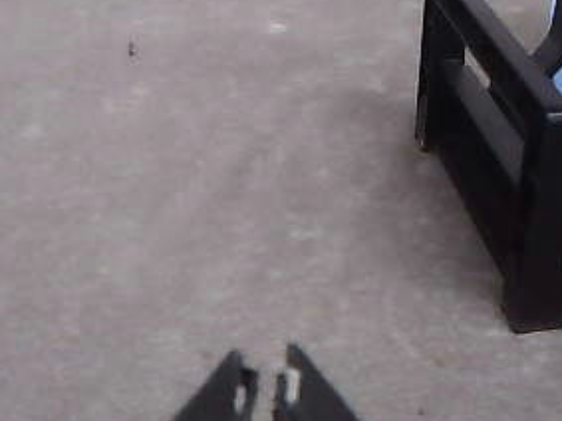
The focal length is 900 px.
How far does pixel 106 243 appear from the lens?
1.093 feet

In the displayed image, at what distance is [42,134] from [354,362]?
19.1 cm

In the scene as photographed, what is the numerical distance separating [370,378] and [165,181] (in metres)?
0.131

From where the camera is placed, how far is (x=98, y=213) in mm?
348

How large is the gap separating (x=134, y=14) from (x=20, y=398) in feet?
0.912

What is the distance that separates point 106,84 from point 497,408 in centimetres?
25.2

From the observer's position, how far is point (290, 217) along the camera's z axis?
13.46 inches

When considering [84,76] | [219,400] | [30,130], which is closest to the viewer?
[219,400]

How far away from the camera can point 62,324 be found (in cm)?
30.0

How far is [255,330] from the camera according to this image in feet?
0.965

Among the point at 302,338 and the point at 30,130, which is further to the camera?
the point at 30,130

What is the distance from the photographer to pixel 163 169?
372 millimetres

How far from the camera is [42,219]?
0.347 metres

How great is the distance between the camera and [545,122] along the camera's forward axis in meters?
0.247

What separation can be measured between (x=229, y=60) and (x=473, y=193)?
16.5cm

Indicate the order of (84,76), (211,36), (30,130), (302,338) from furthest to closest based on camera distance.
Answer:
(211,36) > (84,76) > (30,130) > (302,338)

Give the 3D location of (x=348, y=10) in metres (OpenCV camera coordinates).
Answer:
(0.037, -0.110, 0.492)

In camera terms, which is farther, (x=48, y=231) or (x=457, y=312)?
(x=48, y=231)

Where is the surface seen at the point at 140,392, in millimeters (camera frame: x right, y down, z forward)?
(-43, 55, 275)

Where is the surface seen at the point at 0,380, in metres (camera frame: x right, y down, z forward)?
(-0.086, 0.052, 0.280)

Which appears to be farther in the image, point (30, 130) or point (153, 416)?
point (30, 130)

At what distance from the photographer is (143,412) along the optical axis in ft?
0.881

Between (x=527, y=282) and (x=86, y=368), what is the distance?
0.457ft
